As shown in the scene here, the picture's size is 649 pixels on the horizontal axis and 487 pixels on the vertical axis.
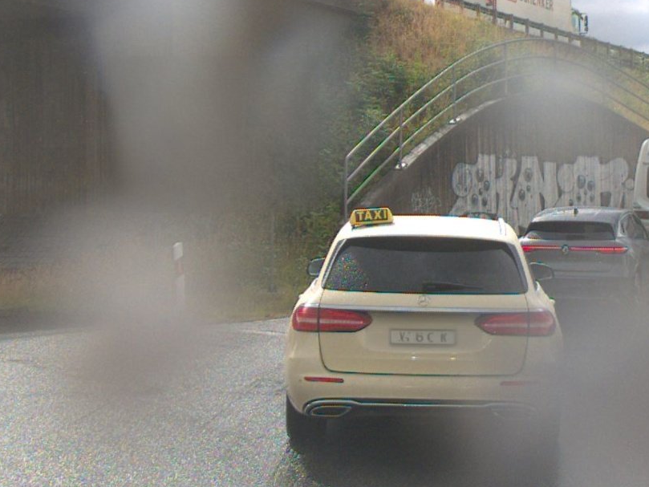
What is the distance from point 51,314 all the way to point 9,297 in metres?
3.44

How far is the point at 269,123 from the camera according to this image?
73.6 feet

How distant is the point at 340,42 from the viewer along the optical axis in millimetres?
32730

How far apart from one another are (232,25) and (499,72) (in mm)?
6301

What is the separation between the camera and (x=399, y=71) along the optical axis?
1196 inches

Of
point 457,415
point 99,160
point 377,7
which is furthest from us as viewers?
point 377,7

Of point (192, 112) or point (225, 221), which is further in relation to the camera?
point (225, 221)

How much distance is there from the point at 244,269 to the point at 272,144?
2843 millimetres

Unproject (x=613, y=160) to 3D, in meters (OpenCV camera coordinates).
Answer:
(7.18, -1.97, 31.77)

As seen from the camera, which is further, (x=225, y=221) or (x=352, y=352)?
(x=225, y=221)

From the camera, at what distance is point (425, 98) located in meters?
29.7

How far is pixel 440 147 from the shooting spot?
2787 cm

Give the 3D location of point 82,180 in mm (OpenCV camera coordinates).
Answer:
(-5183, -1299, 28852)

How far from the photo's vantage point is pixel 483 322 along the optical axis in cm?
777

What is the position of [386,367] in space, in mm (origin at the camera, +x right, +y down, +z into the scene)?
(371, 699, 7753)

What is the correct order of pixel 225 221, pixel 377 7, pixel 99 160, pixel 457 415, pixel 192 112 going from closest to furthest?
pixel 457 415
pixel 192 112
pixel 225 221
pixel 99 160
pixel 377 7

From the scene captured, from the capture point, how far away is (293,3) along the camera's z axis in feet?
104

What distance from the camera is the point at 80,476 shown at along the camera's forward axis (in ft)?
25.4

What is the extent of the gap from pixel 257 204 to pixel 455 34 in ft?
29.8

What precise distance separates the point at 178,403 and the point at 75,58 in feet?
64.1

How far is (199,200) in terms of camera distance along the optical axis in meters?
26.4

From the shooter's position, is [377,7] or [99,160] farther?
[377,7]

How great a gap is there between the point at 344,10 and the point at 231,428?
24.6 meters
